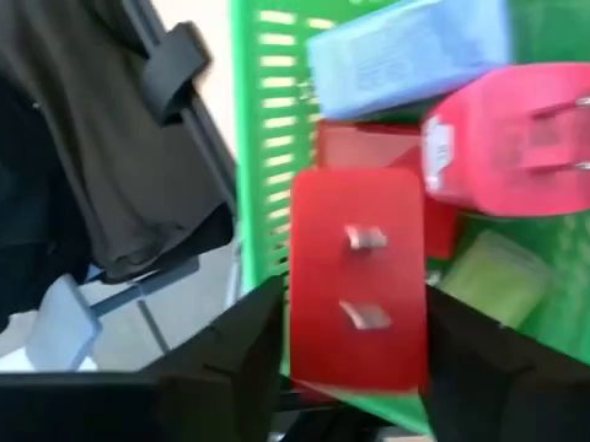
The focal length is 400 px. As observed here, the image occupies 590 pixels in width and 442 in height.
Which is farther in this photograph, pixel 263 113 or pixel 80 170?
pixel 80 170

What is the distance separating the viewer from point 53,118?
16.95 inches

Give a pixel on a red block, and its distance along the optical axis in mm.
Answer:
[357, 276], 83 mm

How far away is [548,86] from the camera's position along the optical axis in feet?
0.285

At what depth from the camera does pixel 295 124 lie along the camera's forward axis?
0.472ft

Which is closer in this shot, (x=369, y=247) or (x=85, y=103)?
(x=369, y=247)

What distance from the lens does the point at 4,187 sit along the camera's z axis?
0.409 meters

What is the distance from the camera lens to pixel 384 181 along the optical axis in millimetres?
84

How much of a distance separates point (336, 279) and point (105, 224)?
45.7 cm

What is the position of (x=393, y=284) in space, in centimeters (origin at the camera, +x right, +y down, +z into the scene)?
(2.0, 1.3, 8.2)

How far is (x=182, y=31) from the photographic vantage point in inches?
8.09

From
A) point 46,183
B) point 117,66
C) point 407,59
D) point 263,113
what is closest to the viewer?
point 407,59

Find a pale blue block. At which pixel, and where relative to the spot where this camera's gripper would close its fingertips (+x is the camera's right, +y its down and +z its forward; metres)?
(405, 55), offset (0.019, -0.066, 0.004)

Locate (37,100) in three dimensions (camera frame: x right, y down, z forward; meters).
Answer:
(-0.274, -0.129, 0.425)

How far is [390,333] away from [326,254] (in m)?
0.021

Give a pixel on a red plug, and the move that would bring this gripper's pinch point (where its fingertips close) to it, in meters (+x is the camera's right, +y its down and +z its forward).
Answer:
(527, 133), offset (0.041, -0.039, -0.020)

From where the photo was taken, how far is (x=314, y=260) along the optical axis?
0.084 meters

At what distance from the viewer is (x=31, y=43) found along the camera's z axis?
41.9 centimetres

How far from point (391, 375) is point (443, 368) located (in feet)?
0.035

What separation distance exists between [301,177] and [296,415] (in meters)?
0.130
